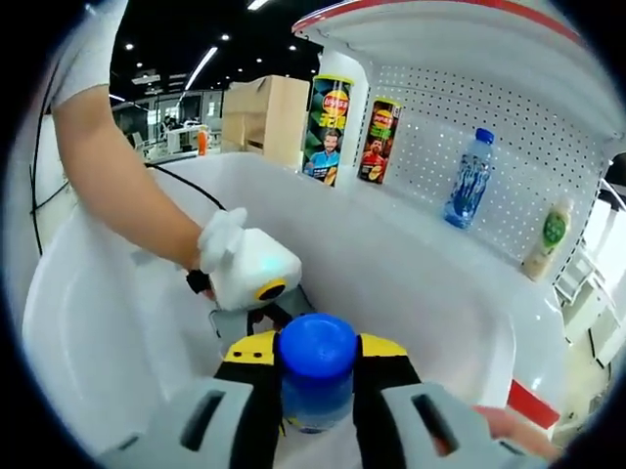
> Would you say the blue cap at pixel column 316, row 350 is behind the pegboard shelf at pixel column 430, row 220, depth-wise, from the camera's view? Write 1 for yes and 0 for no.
0
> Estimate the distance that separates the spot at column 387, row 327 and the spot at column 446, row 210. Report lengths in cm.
31.5 cm
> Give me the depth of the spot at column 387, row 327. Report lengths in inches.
6.1 in
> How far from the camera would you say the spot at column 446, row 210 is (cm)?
36.5 cm
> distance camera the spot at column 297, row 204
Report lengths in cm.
22.1 cm
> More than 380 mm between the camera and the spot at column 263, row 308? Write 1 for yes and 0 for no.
0
